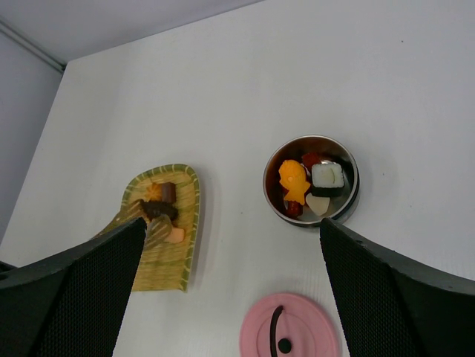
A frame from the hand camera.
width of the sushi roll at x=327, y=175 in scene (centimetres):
4.1
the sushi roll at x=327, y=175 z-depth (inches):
15.1
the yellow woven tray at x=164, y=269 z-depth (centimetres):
45.8
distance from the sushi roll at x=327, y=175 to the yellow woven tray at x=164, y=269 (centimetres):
28.7
